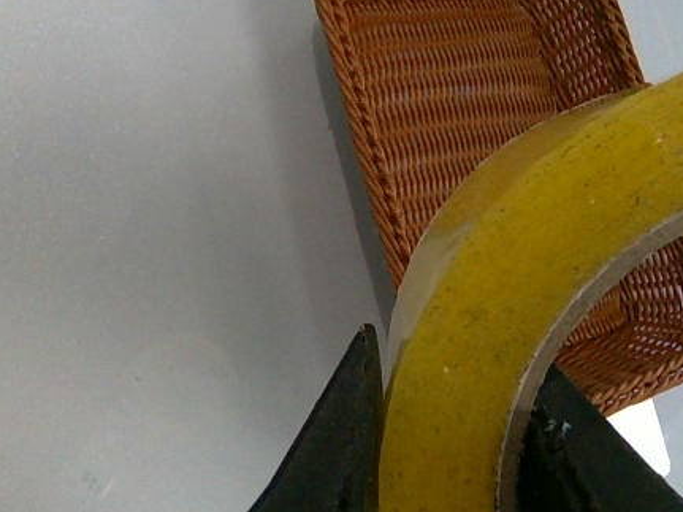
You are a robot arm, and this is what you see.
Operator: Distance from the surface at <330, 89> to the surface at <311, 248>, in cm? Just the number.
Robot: 11.1
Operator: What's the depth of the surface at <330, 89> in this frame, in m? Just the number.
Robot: 0.416
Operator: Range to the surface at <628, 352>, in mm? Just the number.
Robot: 421
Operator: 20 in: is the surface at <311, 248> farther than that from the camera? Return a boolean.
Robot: False
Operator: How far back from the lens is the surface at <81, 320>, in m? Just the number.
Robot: 0.331
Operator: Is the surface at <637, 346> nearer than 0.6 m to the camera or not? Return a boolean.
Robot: True
